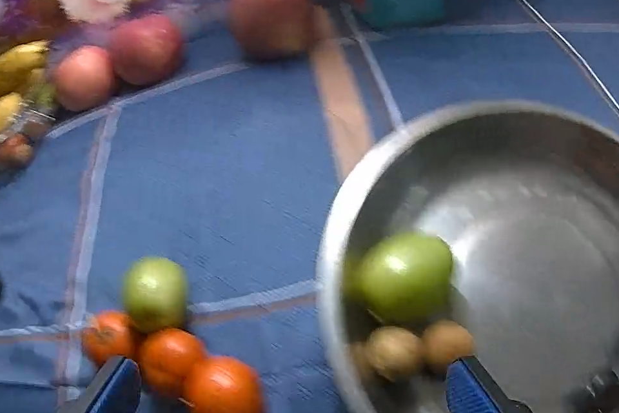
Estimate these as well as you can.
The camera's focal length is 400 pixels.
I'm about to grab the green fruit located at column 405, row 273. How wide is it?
4.6 cm.

